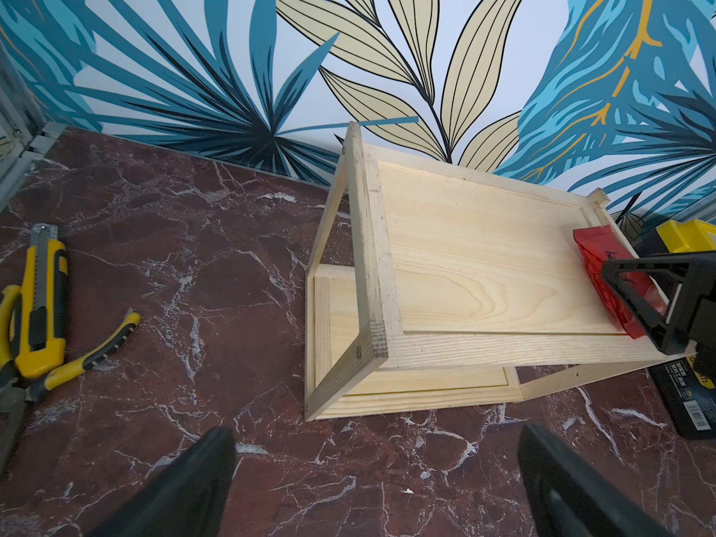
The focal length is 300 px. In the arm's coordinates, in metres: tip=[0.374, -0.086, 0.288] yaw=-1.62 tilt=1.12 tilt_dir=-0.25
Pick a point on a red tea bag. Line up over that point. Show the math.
Red tea bag: pixel (591, 254)
Going straight down, the gripper lands at: (273, 474)
Offset right in the image: about 0.230 m
Offset up in the image: about 0.154 m
Image right, in the arm's axes = (cos(yaw), sin(yaw)) = (cos(-1.62), sin(-1.62)) = (-0.049, -0.999)
Image up, in the arm's axes = (-sin(yaw), cos(yaw)) = (0.999, -0.049)
Move = offset right * image right + offset up * image up = 0.230 * (-0.049, -0.999) + 0.154 * (0.999, -0.049) = (0.143, -0.237) m
Goal = tip + move = (0.374, -0.086) + (0.143, -0.237) = (0.517, -0.323) m
Length of the move = sqrt(0.143^2 + (-0.237)^2) = 0.277 m
Lined up before the move (within 0.02 m)? 0.277 >= 0.02, so no
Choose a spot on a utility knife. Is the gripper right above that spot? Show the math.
Utility knife: pixel (42, 297)
Going straight down, the gripper lands at: (273, 474)
Offset right in the image: about -0.246 m
Offset up in the image: about 0.134 m
Image right, in the arm's axes = (cos(yaw), sin(yaw)) = (cos(-1.62), sin(-1.62)) = (-0.049, -0.999)
Image up, in the arm's axes = (-sin(yaw), cos(yaw)) = (0.999, -0.049)
Move = offset right * image right + offset up * image up = -0.246 * (-0.049, -0.999) + 0.134 * (0.999, -0.049) = (0.146, 0.239) m
Goal = tip + move = (0.374, -0.086) + (0.146, 0.239) = (0.520, 0.153) m
Length of the move = sqrt(0.146^2 + 0.239^2) = 0.280 m
Lined up (within 0.02 m)? 0.280 >= 0.02, so no
